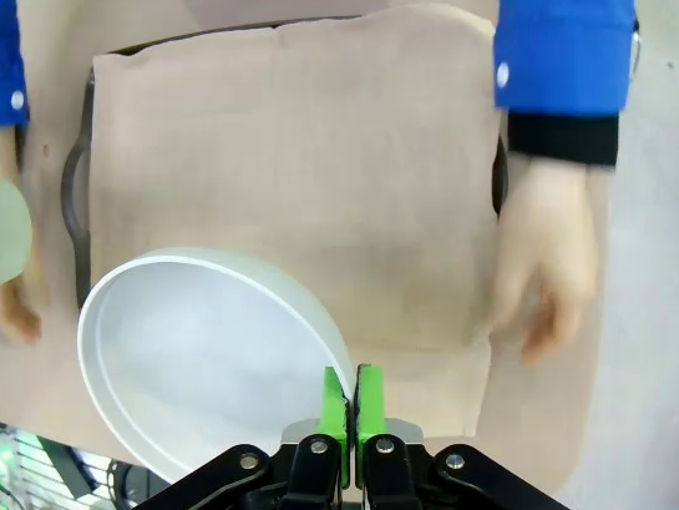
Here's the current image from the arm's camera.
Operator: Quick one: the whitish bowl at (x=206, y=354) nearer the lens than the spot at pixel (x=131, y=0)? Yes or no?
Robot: yes
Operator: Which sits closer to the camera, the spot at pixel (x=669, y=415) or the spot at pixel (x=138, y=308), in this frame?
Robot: Comparing how far the spot at pixel (x=669, y=415) and the spot at pixel (x=138, y=308) are from the camera, the nearer is the spot at pixel (x=138, y=308).
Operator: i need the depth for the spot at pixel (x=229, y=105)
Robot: The distance between the lens and the spot at pixel (x=229, y=105) is 396 mm.
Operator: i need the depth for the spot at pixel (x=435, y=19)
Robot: Measured from the camera, the spot at pixel (x=435, y=19) is 355 mm away.
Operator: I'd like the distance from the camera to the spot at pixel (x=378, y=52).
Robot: From the viewpoint of this photo, the spot at pixel (x=378, y=52) is 369 mm away.
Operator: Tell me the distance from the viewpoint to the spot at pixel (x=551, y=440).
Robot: The camera is separated from the spot at pixel (x=551, y=440) by 370 mm.
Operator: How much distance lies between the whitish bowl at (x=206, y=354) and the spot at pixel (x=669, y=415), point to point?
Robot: The distance from the whitish bowl at (x=206, y=354) to the spot at pixel (x=669, y=415) is 1625 mm.
